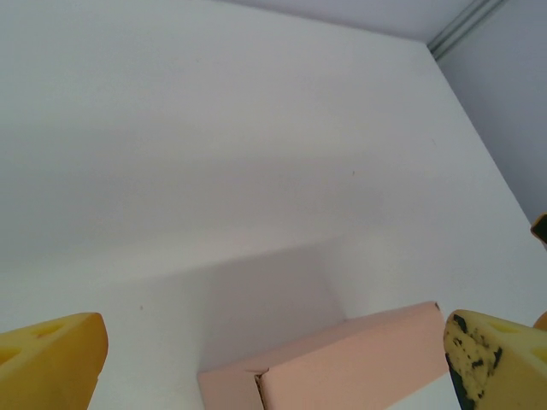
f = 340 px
Between the spot at (309, 208) and the spot at (208, 241), the object deeper in the scene is the spot at (309, 208).
Taking the spot at (299, 277) as the reference, the spot at (351, 220) is farther away by 0.062 m.
The estimated distance from the spot at (208, 241) to the spot at (145, 273) is 0.058 m.
Of the spot at (431, 153) and the spot at (145, 273), the camera is closer to the spot at (145, 273).
